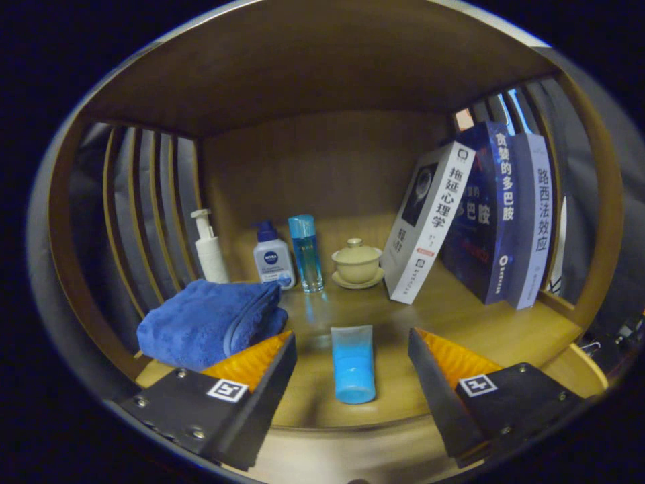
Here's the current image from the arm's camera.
From the folded blue towel at (211, 321), how far is the blue squeeze tube at (353, 364) in millimetres? Roughly is fine. Answer in JSON. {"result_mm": 143}
what depth is the white pump bottle at (208, 247) at
Report lengths in millimetres. Roughly is fine. Answer in JSON. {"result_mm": 325}
Is the folded blue towel at (211, 321) nearer to the camera than the saucer at (354, 286), or the other way round? Answer in JSON. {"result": "folded blue towel"}
what is distance between the blue cap at (266, 233) and the wooden countertop at (455, 316)
Report lengths in millimetres. Roughly is fine. Answer in JSON. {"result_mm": 309}
How far is the blue cap at (266, 233) from where the picture was taken in millimetres? Roughly is fine. Answer in JSON. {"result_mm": 351}
Looking at this photo, what's the depth of the wooden countertop at (455, 316) in millimetres? Roughly is fine. Answer in JSON. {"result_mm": 219}
Give me the direct distance from the saucer at (354, 286) to the white pump bottle at (208, 247). Report lengths in millimetres. Roughly is fine. Answer in JSON. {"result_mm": 246}
Which is closer to where the photo was taken from, the spot at (306, 233) or the blue squeeze tube at (353, 364)? Answer in JSON. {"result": "blue squeeze tube at (353, 364)"}
